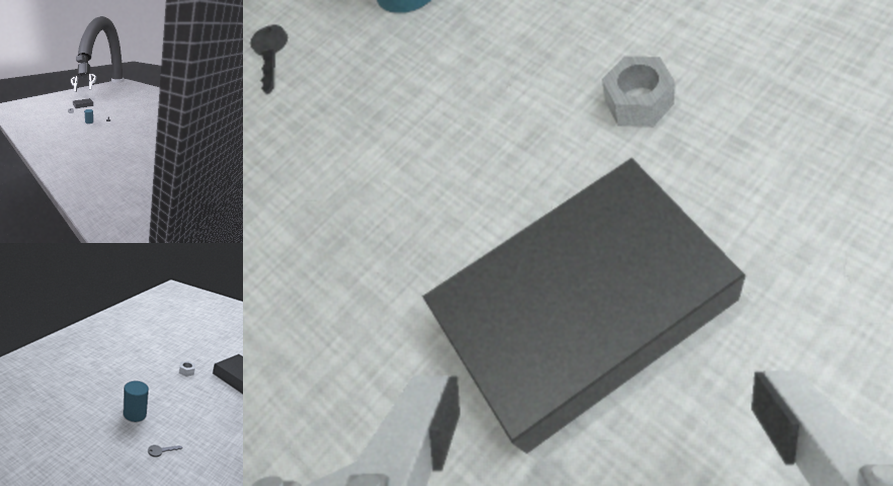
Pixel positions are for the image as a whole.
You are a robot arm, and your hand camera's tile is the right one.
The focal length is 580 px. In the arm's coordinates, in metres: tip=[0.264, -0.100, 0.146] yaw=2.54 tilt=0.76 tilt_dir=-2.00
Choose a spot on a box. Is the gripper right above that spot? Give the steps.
Box: at (582, 302)
Spot straight below the gripper: (624, 438)
Gap right in the picture ≈ -0.011 m
Gap up in the picture ≈ 0.040 m
Picture right, in the arm's axes = (cos(yaw), sin(yaw)) = (cos(2.54), sin(2.54)) = (-0.824, 0.566)
Picture up, in the arm's axes = (-sin(yaw), cos(yaw)) = (-0.566, -0.824)
Move = gap right · picture right + gap up · picture up = -0.011 · (-0.824, 0.566) + 0.040 · (-0.566, -0.824) = (-0.014, -0.039) m
Goal = tip + move = (0.264, -0.100) + (-0.014, -0.039) = (0.250, -0.139) m
Distance to move = √((-0.014)² + (-0.039)²) = 0.041 m
Lined up (within 0.02 m)? 0.041 ≥ 0.02, so no
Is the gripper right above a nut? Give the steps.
Nut: at (634, 78)
Spot straight below the gripper: (624, 438)
Gap right in the picture ≈ 0.012 m
Gap up in the picture ≈ 0.148 m
Picture right, in the arm's axes = (cos(yaw), sin(yaw)) = (cos(2.54), sin(2.54)) = (-0.824, 0.566)
Picture up, in the arm's axes = (-sin(yaw), cos(yaw)) = (-0.566, -0.824)
Move = gap right · picture right + gap up · picture up = 0.012 · (-0.824, 0.566) + 0.148 · (-0.566, -0.824) = (-0.094, -0.115) m
Goal = tip + move = (0.264, -0.100) + (-0.094, -0.115) = (0.170, -0.215) m
Distance to move = √((-0.094)² + (-0.115)²) = 0.149 m
Lined up (within 0.02 m)? 0.149 ≥ 0.02, so no
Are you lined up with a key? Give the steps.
Key: at (268, 48)
Spot straight below the gripper: (624, 438)
Gap right in the picture ≈ -0.170 m
Gap up in the picture ≈ 0.200 m
Picture right, in the arm's axes = (cos(yaw), sin(yaw)) = (cos(2.54), sin(2.54)) = (-0.824, 0.566)
Picture up, in the arm's axes = (-sin(yaw), cos(yaw)) = (-0.566, -0.824)
Move = gap right · picture right + gap up · picture up = -0.170 · (-0.824, 0.566) + 0.200 · (-0.566, -0.824) = (0.027, -0.261) m
Goal = tip + move = (0.264, -0.100) + (0.027, -0.261) = (0.291, -0.361) m
Distance to move = √(0.027² + (-0.261)²) = 0.262 m
Lined up (within 0.02 m)? 0.262 ≥ 0.02, so no
